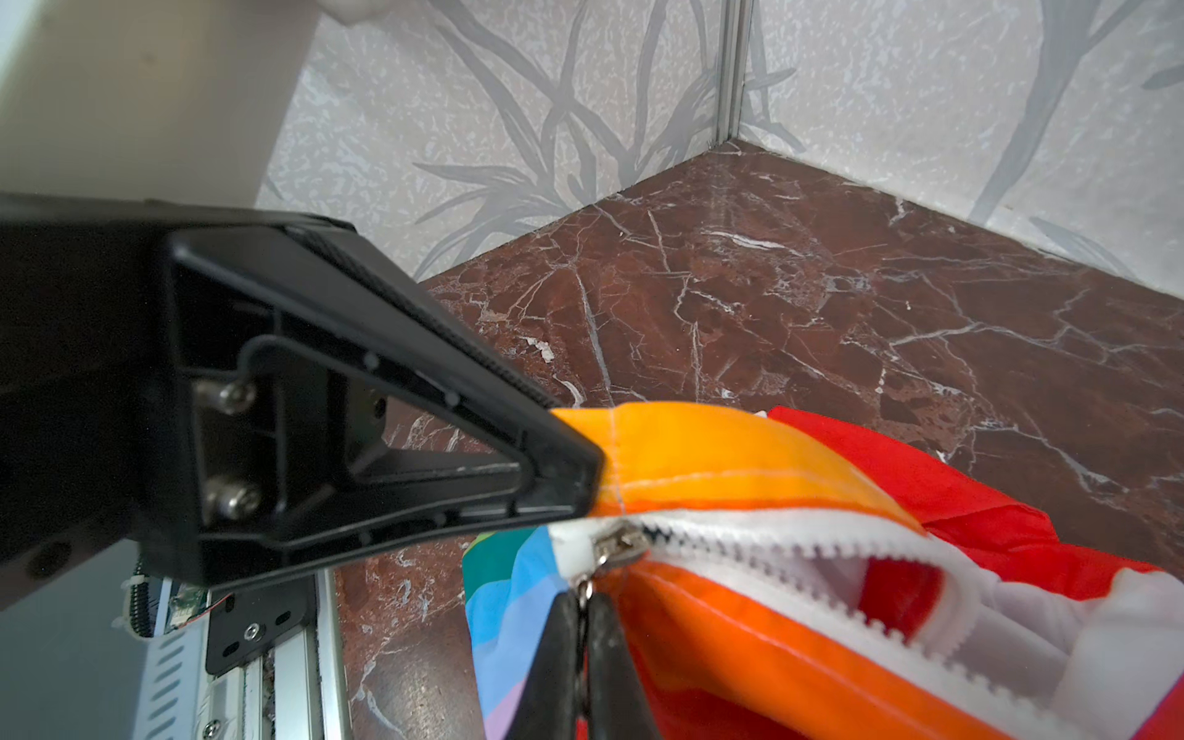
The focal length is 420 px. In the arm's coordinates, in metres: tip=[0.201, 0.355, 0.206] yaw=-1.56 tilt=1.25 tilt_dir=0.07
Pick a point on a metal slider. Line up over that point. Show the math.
Metal slider: pixel (618, 544)
Spot straight below the gripper: (633, 728)
Gap right in the picture ≈ 0.013 m (measured parallel to the ground, though from here the point appears left of the landing spot)
Gap up in the picture ≈ 0.008 m
Picture right, in the arm's axes = (cos(yaw), sin(yaw)) = (cos(-1.56), sin(-1.56)) = (0.011, -1.000)
Picture up, in the arm's axes = (-sin(yaw), cos(yaw)) = (1.000, 0.011)
Move = gap right · picture right + gap up · picture up = 0.013 · (0.011, -1.000) + 0.008 · (1.000, 0.011) = (0.008, -0.013) m
Goal = tip + move = (0.201, 0.355) + (0.008, -0.013) = (0.209, 0.342) m
Distance to move = √(0.008² + (-0.013)²) = 0.015 m
Lined up already (within 0.02 m)? 0.015 < 0.02, so yes
